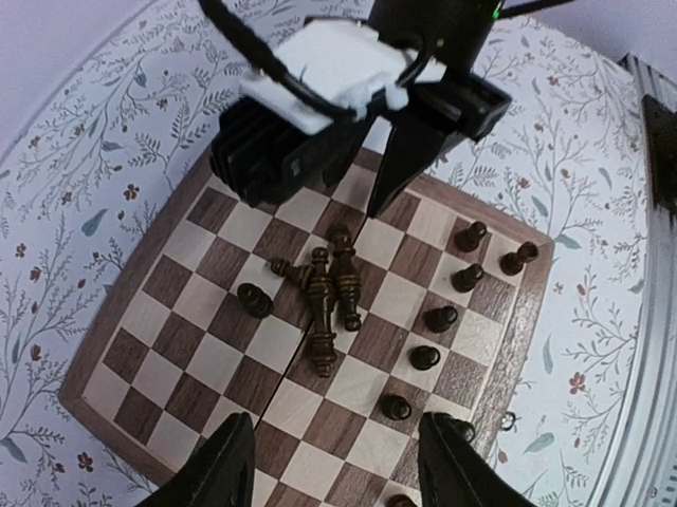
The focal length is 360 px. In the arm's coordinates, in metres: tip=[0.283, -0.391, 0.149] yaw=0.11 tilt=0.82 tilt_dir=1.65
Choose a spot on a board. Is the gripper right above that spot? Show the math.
Board: at (172, 358)
Going straight down, the gripper lands at: (333, 405)
Error right in the image: about -0.105 m
Error up in the image: about 0.025 m
Image right, in the arm's axes = (cos(yaw), sin(yaw)) = (cos(0.11), sin(0.11)) = (0.994, 0.110)
Image up, in the arm's axes = (-sin(yaw), cos(yaw)) = (-0.110, 0.994)
Move = error right * image right + error up * image up = -0.105 * (0.994, 0.110) + 0.025 * (-0.110, 0.994) = (-0.107, 0.013) m
Target = tip + move = (0.283, -0.391) + (-0.107, 0.013) = (0.176, -0.378) m
Distance to move = sqrt((-0.107)^2 + 0.013^2) = 0.108 m
Lined up (within 0.02 m)? 0.108 >= 0.02, so no
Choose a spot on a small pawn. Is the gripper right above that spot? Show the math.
Small pawn: at (463, 280)
Going straight down, the gripper lands at: (333, 405)
Error right in the image: about 0.085 m
Error up in the image: about 0.075 m
Image right, in the arm's axes = (cos(yaw), sin(yaw)) = (cos(0.11), sin(0.11)) = (0.994, 0.110)
Image up, in the arm's axes = (-sin(yaw), cos(yaw)) = (-0.110, 0.994)
Move = error right * image right + error up * image up = 0.085 * (0.994, 0.110) + 0.075 * (-0.110, 0.994) = (0.076, 0.084) m
Target = tip + move = (0.283, -0.391) + (0.076, 0.084) = (0.359, -0.307) m
Distance to move = sqrt(0.076^2 + 0.084^2) = 0.113 m
Lined up (within 0.02 m)? 0.113 >= 0.02, so no
